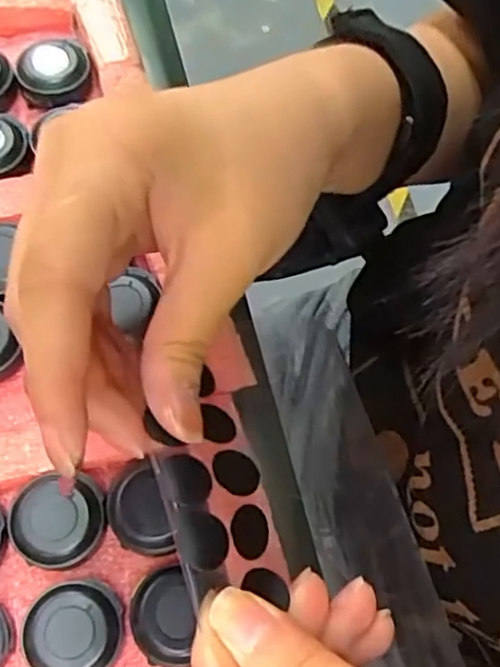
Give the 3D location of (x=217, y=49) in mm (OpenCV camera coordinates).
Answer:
(-67, -547, 1340)

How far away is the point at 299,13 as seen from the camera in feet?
4.817

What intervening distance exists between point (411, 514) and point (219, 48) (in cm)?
128.1

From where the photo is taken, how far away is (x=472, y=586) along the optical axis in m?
0.198

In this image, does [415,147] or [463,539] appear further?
[415,147]

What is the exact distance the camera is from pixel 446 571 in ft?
0.680

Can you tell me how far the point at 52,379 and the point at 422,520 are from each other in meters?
0.140

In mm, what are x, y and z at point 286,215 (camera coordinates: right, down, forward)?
(9, -30, 177)

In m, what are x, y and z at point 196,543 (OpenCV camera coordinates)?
(-0.012, 0.049, 0.150)

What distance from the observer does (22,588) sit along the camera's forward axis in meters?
0.193

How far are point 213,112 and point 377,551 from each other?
0.586 feet

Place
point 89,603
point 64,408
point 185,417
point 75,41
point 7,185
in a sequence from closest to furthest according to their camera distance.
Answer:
point 64,408
point 185,417
point 89,603
point 7,185
point 75,41

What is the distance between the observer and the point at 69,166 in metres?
0.142

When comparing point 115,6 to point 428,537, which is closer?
point 428,537

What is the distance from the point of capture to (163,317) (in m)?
0.165

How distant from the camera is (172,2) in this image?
4.576ft

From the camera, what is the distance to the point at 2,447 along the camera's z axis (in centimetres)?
20.2

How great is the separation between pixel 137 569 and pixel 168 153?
0.412 feet

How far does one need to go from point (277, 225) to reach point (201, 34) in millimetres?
1316

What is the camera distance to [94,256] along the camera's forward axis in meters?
0.136

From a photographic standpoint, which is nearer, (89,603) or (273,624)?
(273,624)

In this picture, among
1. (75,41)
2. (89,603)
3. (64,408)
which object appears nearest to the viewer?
(64,408)

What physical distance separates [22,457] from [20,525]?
0.84 inches
